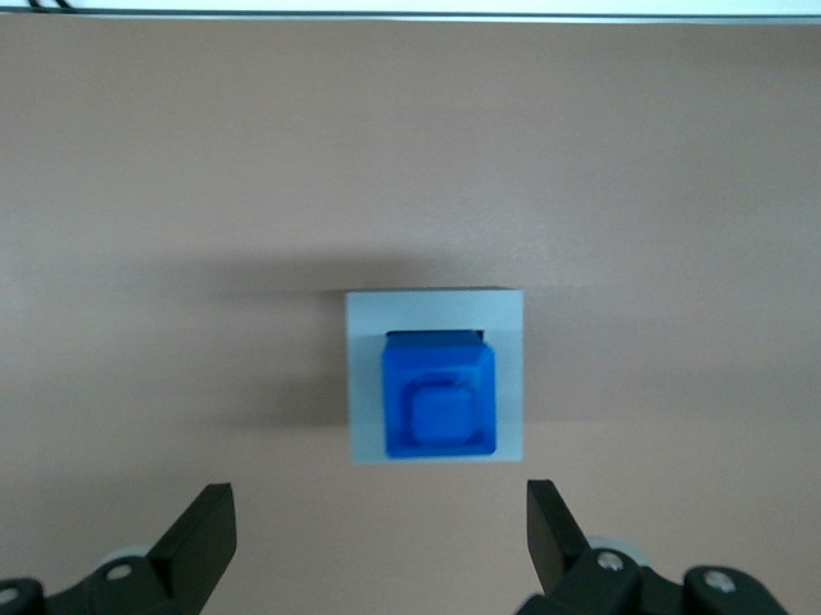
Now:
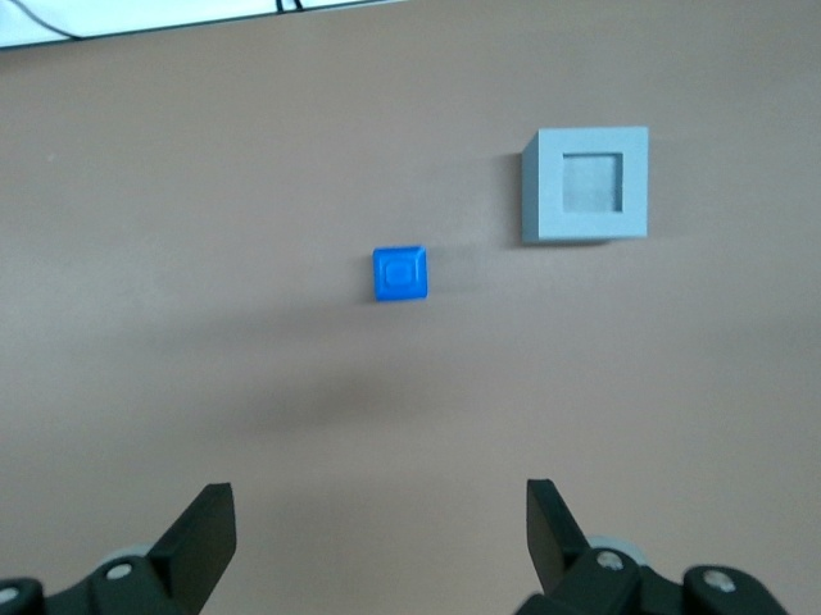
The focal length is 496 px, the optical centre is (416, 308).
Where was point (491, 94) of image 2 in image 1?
[333, 180]
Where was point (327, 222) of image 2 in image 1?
[74, 341]
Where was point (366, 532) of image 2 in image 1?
out of view
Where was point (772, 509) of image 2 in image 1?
out of view
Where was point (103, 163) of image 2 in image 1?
out of view
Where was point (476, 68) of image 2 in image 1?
[314, 140]
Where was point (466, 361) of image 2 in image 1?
[263, 561]
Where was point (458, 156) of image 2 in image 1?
[276, 267]
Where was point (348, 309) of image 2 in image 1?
[96, 470]
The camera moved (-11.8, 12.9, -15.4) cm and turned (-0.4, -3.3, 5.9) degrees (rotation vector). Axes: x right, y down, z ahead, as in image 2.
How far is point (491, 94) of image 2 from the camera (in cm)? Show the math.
Same point in image 1: (333, 180)
Lens distortion: small
Without the rotation = (333, 180) rotated by (0.4, 3.3, -5.9) degrees = (349, 185)
Disparity in x = 349 − 491 = -142 px
Pixels from centre = 349 − 416 = -67 px
Depth = (focal length × move right − pixels from centre × move ahead) / disparity = (496 × (-11.8) − (-67) × (-15.4)) / (-142) = (-5852.8 − 1031.8) / (-142) = -6884.6 / (-142) = 48.5 cm
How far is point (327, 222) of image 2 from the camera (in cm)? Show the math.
Same point in image 1: (74, 341)
Lens distortion: small
Without the rotation = (74, 341) rotated by (0.4, 3.3, -5.9) degrees = (119, 369)
Disparity in x = 119 − 327 = -208 px
Pixels from centre = 119 − 416 = -297 px
Depth = (focal length × move right − pixels from centre × move ahead) / disparity = (496 × (-11.8) − (-297) × (-15.4)) / (-208) = (-5852.8 − 4573.8) / (-208) = -10426.6 / (-208) = 50.1 cm
